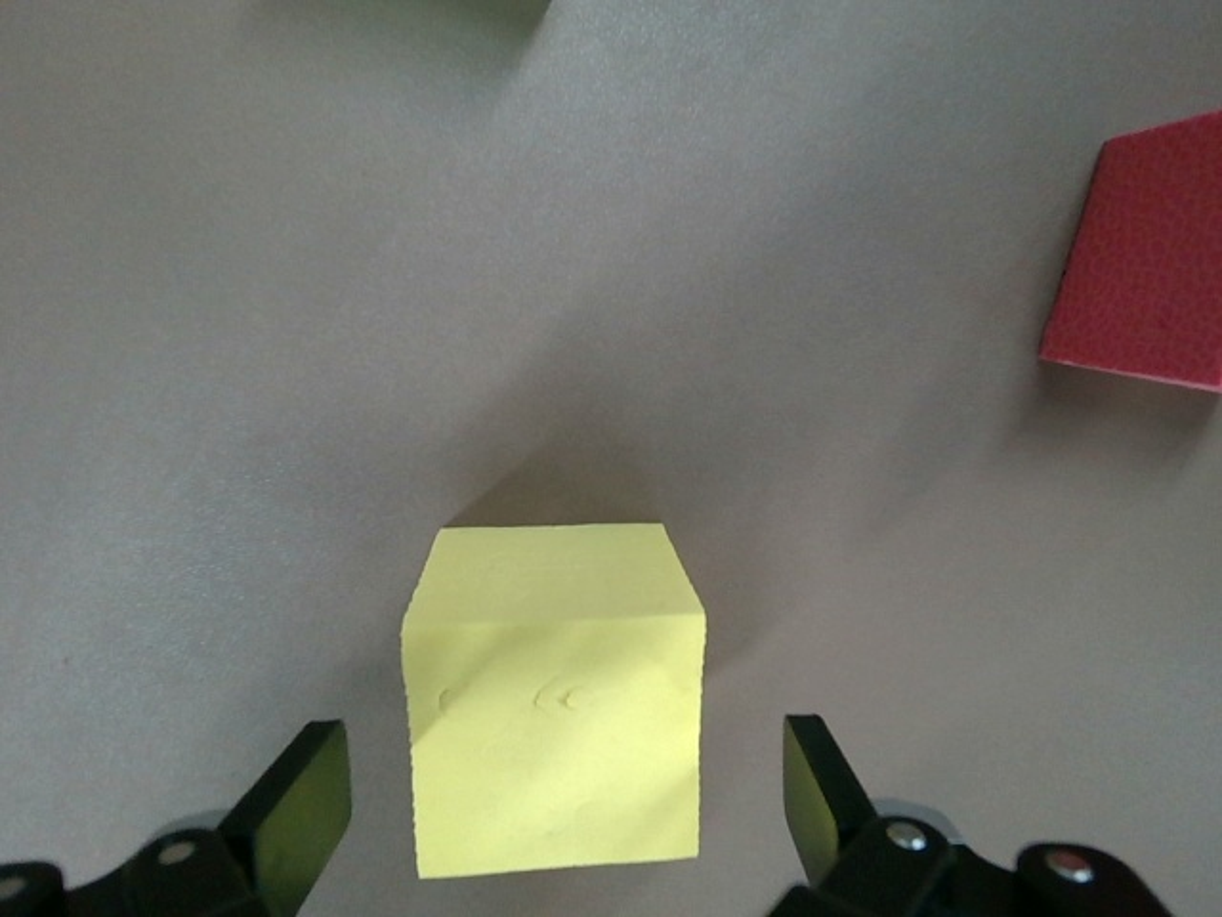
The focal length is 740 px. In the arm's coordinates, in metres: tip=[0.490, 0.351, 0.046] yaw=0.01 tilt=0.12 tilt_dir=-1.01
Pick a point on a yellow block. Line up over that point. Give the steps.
Yellow block: at (554, 698)
Going straight down, the gripper lands at: (566, 730)
Offset right in the picture ≈ -0.002 m
Offset up in the picture ≈ 0.015 m
Picture right, in the arm's axes = (cos(yaw), sin(yaw)) = (cos(0.01), sin(0.01)) = (1.000, 0.010)
Picture up, in the arm's axes = (-sin(yaw), cos(yaw)) = (-0.010, 1.000)
Move = offset right × picture right + offset up × picture up = -0.002 × (1.000, 0.010) + 0.015 × (-0.010, 1.000) = (-0.002, 0.015) m
New position = tip + move = (0.490, 0.351) + (-0.002, 0.015) = (0.488, 0.366) m
Length of the move = √((-0.002)² + 0.015²) = 0.015 m
Lined up already (within 0.02 m)? 0.015 < 0.02, so yes
